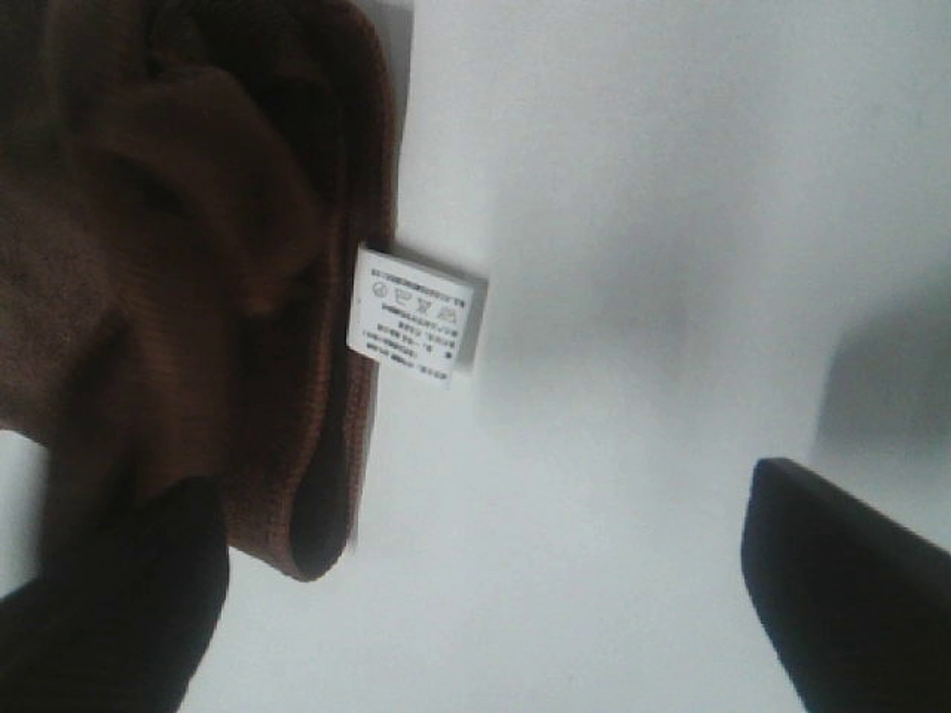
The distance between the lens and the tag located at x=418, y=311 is 167 millimeters.
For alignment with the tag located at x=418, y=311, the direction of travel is left.
